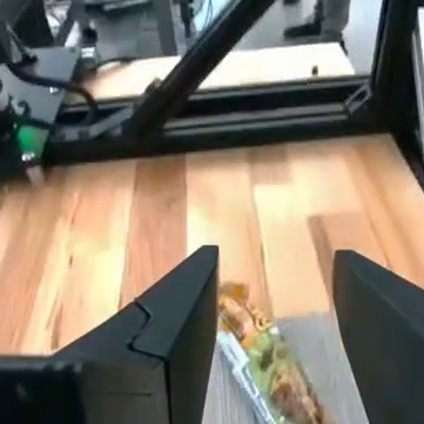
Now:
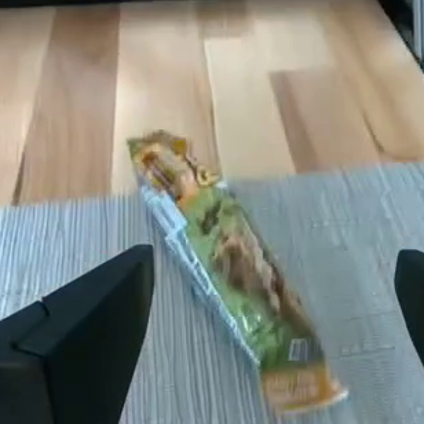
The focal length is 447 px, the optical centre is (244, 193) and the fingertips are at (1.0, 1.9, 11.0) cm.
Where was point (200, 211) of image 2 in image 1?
[259, 352]
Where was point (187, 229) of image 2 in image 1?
[249, 365]
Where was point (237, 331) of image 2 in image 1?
out of view
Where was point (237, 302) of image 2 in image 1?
out of view
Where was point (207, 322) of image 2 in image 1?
out of view
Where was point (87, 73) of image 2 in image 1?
[163, 220]
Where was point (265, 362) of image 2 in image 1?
out of view
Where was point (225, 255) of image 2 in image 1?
[279, 391]
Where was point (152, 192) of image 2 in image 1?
[222, 332]
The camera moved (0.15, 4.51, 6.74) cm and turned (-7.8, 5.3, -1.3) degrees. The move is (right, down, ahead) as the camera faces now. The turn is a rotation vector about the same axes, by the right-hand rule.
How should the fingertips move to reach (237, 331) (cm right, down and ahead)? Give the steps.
Match in image 1: out of view, so can't triangulate
Estimated depth ≈ 14.5 cm
Right of the camera = (x − centre x) × depth ÷ focal length = (237 − 244) × 14.5 ÷ 447 = -0.2 cm
Down from the camera = (y − centre y) × depth ÷ focal length = (331 − 193) × 14.5 ÷ 447 = 4.5 cm
From the fingertips = (right, down, depth) − fingertips = (-0.2, 4.5, 14.5) − (1.0, 1.9, 11.0) = (-1.2, 2.6, 3.5) cm
Between the fingers? no
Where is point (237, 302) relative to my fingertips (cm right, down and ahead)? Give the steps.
Match in image 1: out of view, so can't triangulate
Estimated depth ≈ 14.7 cm
Right of the camera = (x − centre x) × depth ÷ focal length = (237 − 244) × 14.7 ÷ 447 = -0.2 cm
Down from the camera = (y − centre y) × depth ÷ focal length = (302 − 193) × 14.7 ÷ 447 = 3.6 cm
From the fingertips = (right, down, depth) − fingertips = (-0.2, 3.6, 14.7) − (1.0, 1.9, 11.0) = (-1.2, 1.7, 3.7) cm
Between the fingers? no
